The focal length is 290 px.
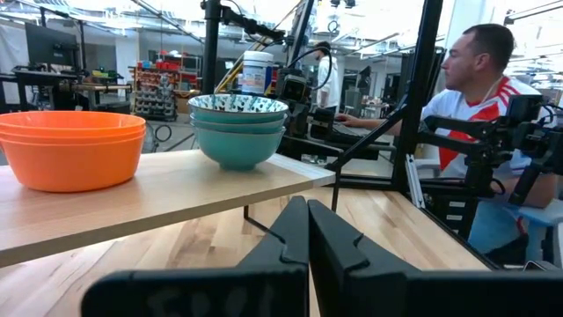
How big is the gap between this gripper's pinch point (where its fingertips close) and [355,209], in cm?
49.3

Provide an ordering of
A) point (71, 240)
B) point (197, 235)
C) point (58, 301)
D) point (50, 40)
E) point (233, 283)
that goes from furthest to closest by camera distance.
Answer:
point (50, 40), point (197, 235), point (58, 301), point (71, 240), point (233, 283)

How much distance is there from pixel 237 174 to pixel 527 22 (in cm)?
429.3

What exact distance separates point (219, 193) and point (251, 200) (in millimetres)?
34

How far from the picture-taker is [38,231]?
0.651 feet

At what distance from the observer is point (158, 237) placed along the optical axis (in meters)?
0.437

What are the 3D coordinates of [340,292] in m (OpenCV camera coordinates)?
(0.013, 0.030, 0.064)

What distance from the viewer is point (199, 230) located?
46.5cm

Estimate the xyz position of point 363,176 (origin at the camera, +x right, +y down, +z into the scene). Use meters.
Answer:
(0.210, 0.040, 0.749)

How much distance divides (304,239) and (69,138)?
0.254 meters

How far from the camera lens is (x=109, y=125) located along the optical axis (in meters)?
0.309

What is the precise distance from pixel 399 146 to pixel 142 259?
0.591 meters

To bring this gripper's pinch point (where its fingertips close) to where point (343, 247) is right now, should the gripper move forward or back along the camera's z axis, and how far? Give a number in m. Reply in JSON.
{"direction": "back", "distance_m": 0.042}

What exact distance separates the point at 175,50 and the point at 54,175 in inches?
166.00

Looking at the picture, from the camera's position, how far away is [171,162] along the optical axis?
0.363 meters

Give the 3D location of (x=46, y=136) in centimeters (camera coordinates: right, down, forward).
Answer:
(-19.8, -2.0, 23.4)

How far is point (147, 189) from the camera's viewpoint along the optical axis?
279 millimetres

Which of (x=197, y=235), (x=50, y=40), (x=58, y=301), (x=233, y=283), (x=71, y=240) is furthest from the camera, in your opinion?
(x=50, y=40)

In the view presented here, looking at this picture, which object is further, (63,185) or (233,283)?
(63,185)

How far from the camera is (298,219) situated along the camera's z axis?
84 mm

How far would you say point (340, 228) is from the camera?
7.8cm

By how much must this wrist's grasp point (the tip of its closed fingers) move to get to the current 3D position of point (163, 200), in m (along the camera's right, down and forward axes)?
(-0.121, 0.017, 0.151)

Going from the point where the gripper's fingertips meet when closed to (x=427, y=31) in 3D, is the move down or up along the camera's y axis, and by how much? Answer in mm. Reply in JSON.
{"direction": "up", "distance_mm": 306}

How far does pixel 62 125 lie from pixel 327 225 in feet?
1.081

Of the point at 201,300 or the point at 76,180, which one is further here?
the point at 76,180

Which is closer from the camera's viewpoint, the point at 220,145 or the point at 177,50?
the point at 220,145

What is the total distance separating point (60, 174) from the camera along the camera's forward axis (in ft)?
0.810
